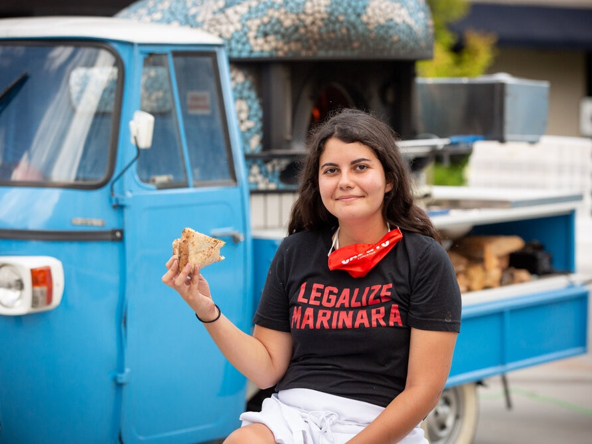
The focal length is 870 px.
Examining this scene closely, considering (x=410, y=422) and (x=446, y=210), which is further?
(x=446, y=210)

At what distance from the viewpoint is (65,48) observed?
3.93m

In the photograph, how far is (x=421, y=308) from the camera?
2.61 metres

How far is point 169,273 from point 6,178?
1.63m

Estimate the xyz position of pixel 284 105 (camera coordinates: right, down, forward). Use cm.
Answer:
(-6, -66, 495)

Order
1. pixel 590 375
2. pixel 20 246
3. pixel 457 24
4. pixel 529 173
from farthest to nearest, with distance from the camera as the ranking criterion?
pixel 457 24 > pixel 529 173 > pixel 590 375 > pixel 20 246

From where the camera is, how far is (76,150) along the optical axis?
3841 mm

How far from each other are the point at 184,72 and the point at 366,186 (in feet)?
5.78

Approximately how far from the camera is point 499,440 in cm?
585

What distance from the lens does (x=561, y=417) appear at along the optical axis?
6401mm

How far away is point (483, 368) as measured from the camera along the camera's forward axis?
501 centimetres

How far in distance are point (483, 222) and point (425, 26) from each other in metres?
1.30

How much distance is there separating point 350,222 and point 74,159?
158 cm

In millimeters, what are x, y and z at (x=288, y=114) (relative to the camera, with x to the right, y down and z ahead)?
(-45, -614, 4962)

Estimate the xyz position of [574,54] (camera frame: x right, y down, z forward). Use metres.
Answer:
(6.45, -3.89, 20.15)

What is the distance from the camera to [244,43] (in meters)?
4.84

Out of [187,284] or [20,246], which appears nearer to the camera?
[187,284]

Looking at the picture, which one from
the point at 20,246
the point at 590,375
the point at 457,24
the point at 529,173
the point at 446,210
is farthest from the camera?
the point at 457,24

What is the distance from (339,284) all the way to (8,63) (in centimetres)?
214

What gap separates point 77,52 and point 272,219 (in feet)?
5.06

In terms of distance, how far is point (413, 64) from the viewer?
550 centimetres

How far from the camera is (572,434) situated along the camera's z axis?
598 cm

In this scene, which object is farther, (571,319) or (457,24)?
(457,24)
